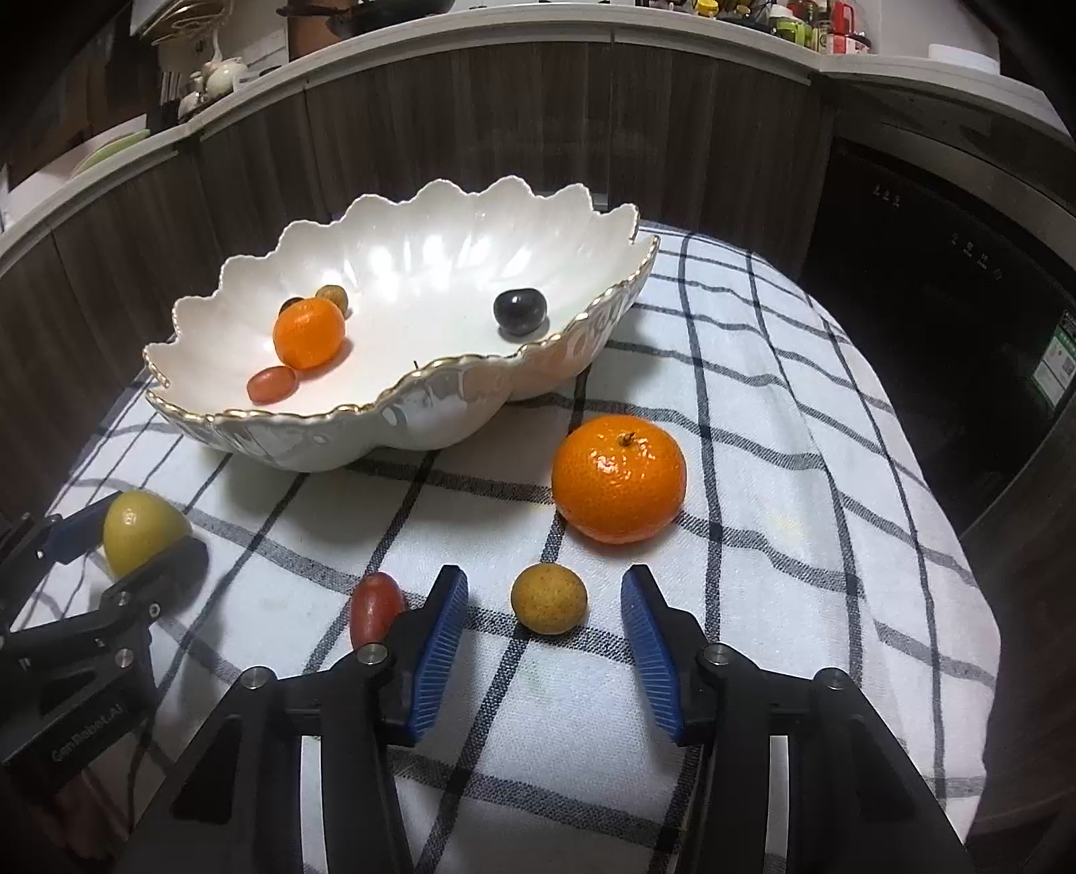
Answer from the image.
To put the checked cloth located at (812, 550) where the bowl located at (536, 238) is, should it go right or left in the photo?
1: left 2: right
=> 1
As seen in the frame, should the bowl located at (536, 238) be carried up or down to reach the checked cloth located at (812, 550)?
1: down 2: up
=> 1
I'm trying to figure out the layout here. Is the mandarin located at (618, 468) on the left or the right of the checked cloth located at (812, 550) in the photo?
1: left 2: right
=> 1
The mandarin stays put while the bowl located at (536, 238) is moved to it. Is that move closer to the camera or farther from the camera?
1: farther 2: closer
=> 2
Okay, so there's the bowl located at (536, 238). Is the checked cloth located at (812, 550) closer to the camera than that, or farther?
1: closer 2: farther
=> 1
As the frame is displayed, does the mandarin sit down or up from the bowl located at (536, 238)?
1: down 2: up
=> 1
Would a finger opening of 7 centimetres be too small for the mandarin?
1: Yes 2: No
=> 2
